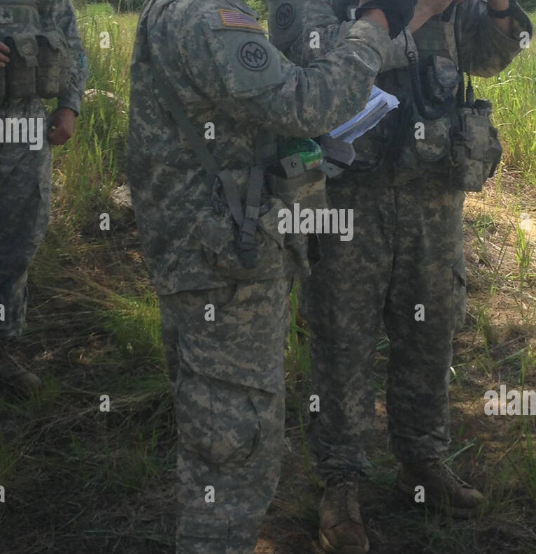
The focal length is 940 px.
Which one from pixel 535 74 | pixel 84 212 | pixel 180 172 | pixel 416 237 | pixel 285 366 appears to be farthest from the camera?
pixel 535 74

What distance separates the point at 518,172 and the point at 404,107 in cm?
402

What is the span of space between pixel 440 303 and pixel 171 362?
99cm

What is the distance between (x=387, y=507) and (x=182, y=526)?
44.3 inches

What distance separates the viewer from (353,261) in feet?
10.1

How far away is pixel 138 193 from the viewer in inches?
98.1

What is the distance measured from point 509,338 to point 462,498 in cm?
155

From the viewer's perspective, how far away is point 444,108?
9.82 feet

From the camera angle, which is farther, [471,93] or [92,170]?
[92,170]

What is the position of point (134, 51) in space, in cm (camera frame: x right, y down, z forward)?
(-34, -58, 241)

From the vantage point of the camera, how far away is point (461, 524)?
3.24m

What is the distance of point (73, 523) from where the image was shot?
340 cm

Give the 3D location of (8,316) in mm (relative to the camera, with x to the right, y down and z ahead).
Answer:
(-1156, 174, 4280)

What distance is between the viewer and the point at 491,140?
3.06m

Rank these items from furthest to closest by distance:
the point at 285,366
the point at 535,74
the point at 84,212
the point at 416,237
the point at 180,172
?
the point at 535,74, the point at 84,212, the point at 285,366, the point at 416,237, the point at 180,172

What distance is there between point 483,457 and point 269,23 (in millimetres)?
1866

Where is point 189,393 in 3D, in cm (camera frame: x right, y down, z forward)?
(-20, 30, 245)

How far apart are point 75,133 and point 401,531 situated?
12.2 ft

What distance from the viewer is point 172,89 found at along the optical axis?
2.31m

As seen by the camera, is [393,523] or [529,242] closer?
[393,523]

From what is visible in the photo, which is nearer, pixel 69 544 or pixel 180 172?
pixel 180 172

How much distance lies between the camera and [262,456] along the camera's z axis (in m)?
2.49

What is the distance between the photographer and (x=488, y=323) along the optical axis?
15.2 feet
